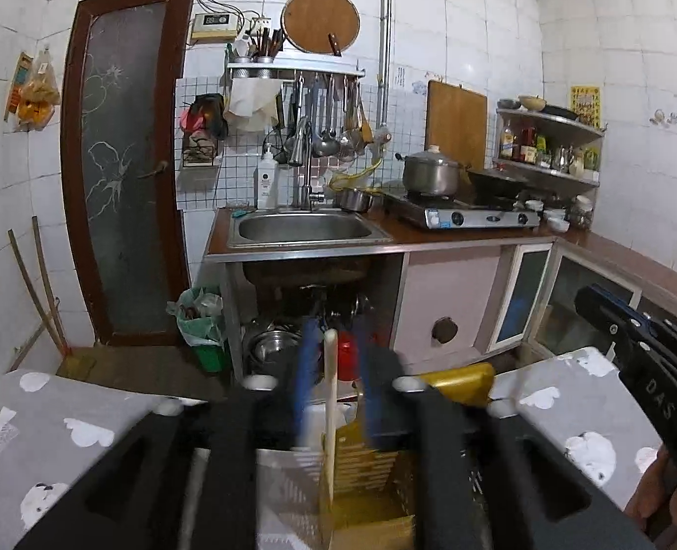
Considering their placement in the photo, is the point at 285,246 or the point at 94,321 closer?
the point at 285,246

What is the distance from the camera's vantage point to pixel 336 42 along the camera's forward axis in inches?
42.65

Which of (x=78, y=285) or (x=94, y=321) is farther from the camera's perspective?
(x=94, y=321)

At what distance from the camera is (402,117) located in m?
1.342

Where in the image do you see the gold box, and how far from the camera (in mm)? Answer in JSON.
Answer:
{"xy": [363, 494], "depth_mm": 247}

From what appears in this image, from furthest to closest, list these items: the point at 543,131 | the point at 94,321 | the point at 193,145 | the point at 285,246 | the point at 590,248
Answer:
the point at 543,131 → the point at 94,321 → the point at 590,248 → the point at 193,145 → the point at 285,246

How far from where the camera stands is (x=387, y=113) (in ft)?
4.310

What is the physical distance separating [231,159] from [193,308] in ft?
2.149

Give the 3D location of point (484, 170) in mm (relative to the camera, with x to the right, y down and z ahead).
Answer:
(710, -496, 1298)

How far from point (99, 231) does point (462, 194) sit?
1.792 meters

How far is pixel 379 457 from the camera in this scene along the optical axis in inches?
8.52

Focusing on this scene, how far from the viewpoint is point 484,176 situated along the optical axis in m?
1.241

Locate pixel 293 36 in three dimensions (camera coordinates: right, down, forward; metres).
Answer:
(-0.196, -1.027, 1.018)

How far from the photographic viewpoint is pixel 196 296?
4.065ft

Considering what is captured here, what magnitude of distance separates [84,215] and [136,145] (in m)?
0.438

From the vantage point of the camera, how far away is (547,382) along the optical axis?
37.2 cm

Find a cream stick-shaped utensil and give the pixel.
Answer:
(330,410)

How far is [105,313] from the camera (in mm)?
1289

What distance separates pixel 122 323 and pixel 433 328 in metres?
1.583
